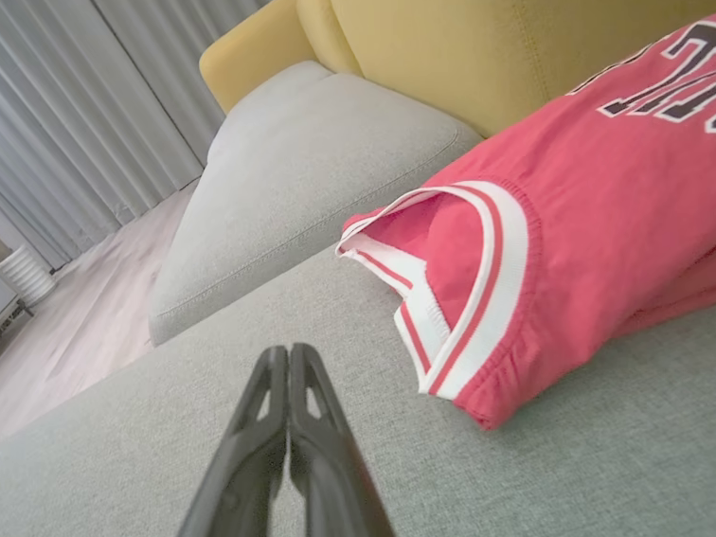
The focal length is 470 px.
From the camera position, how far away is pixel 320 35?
184.3 cm

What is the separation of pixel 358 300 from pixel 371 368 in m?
0.07

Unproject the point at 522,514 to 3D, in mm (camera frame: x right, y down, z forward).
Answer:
(59, 89, 169)

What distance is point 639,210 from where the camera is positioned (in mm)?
196

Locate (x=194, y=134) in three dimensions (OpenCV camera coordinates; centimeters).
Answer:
(-127.8, -105.5, 363.1)

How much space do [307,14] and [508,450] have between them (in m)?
2.22

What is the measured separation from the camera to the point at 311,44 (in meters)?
2.63

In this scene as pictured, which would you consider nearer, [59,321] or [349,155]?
[349,155]

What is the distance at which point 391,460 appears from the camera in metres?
0.21

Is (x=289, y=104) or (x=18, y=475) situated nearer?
(x=18, y=475)

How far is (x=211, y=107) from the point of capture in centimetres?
358.3

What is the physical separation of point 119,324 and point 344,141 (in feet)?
4.77

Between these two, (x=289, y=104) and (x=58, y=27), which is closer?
(x=289, y=104)

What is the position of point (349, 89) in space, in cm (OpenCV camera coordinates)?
(-2.7, -42.5, 117.9)

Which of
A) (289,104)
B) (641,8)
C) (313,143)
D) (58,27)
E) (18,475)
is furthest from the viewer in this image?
(58,27)

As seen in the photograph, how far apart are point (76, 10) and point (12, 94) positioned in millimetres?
778

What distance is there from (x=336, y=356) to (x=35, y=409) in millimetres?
1755

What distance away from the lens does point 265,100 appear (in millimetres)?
1914

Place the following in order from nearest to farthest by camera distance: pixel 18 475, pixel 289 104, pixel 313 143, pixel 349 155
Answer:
pixel 18 475
pixel 349 155
pixel 313 143
pixel 289 104

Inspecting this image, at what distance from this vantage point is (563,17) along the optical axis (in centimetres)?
51.8

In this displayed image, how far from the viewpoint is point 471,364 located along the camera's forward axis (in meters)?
0.20

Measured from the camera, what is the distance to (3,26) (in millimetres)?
3051

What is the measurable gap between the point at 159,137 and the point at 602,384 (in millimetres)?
3916
